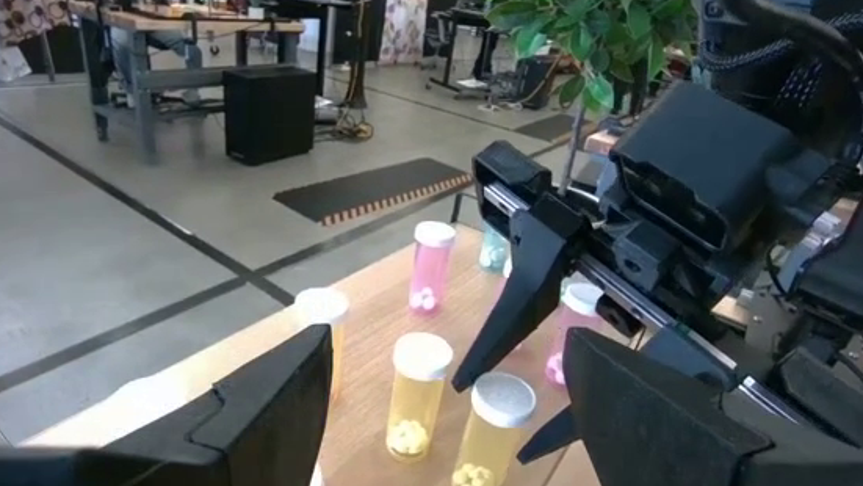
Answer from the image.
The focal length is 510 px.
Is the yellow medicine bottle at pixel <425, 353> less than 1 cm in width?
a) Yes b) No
b
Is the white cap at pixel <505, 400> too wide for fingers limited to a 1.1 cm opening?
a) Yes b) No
a
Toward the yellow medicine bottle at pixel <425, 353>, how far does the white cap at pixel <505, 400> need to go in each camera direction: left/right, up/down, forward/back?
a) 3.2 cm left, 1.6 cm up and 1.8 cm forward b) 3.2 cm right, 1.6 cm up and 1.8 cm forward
a
